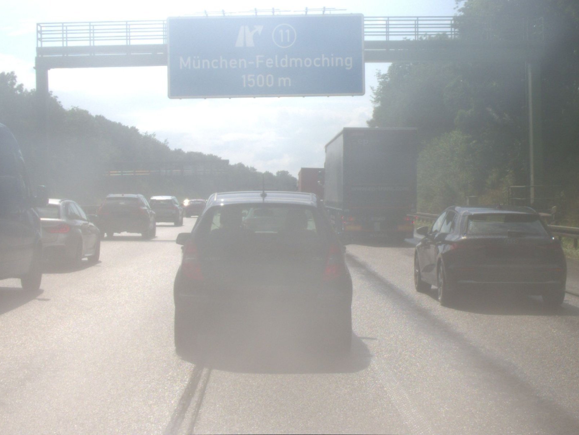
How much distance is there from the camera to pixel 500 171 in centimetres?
7716

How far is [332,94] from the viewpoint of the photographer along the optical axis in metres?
50.4

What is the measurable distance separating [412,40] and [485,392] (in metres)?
41.9

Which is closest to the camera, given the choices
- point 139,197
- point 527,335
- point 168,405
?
point 168,405

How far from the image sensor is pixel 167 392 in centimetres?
968

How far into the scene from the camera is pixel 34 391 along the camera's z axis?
32.1 feet

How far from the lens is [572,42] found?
2297 inches

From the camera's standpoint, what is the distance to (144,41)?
49.9m

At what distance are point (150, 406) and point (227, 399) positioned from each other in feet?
2.07

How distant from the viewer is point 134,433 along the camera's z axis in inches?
315

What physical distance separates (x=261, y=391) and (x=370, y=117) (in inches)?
1311

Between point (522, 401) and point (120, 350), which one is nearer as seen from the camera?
point (522, 401)

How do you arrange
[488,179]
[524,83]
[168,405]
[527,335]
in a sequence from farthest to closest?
[488,179], [524,83], [527,335], [168,405]

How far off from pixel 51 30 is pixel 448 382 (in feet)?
140

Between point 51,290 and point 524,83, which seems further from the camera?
point 524,83

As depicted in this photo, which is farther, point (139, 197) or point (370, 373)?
point (139, 197)

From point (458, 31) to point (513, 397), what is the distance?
138 ft

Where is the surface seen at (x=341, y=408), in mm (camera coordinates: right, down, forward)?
(377, 1364, 8927)

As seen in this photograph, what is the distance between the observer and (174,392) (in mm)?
9522

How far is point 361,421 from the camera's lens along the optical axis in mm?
8493

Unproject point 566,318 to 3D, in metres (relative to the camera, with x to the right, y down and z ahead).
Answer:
(3.59, 1.30, 16.10)

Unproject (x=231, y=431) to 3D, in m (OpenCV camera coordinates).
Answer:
(-0.38, 1.39, 8.16)

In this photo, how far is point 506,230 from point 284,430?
361 inches
